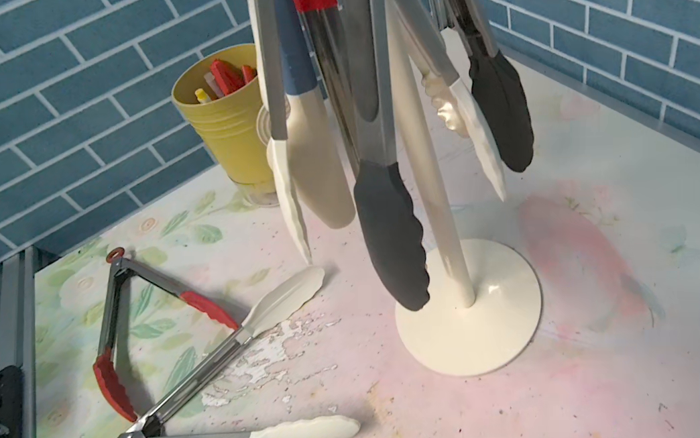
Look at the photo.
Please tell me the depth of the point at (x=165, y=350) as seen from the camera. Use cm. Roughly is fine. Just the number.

53

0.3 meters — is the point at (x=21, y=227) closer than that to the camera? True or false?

False

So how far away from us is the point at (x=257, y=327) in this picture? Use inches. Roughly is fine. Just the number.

19

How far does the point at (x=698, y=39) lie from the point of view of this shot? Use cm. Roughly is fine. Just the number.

42

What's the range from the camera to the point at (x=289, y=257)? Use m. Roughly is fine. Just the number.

0.55

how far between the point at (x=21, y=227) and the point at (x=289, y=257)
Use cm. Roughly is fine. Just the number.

42

